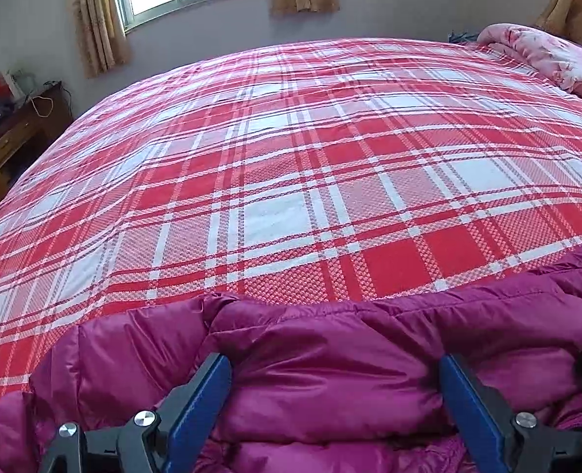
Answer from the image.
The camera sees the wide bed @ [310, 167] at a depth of 22.9 centimetres.
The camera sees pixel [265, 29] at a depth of 146.0 centimetres.
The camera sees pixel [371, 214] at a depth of 18.1 centimetres.
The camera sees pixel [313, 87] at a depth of 39.6 centimetres.
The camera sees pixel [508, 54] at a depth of 60.6 centimetres.
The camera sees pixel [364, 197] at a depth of 19.3 centimetres.
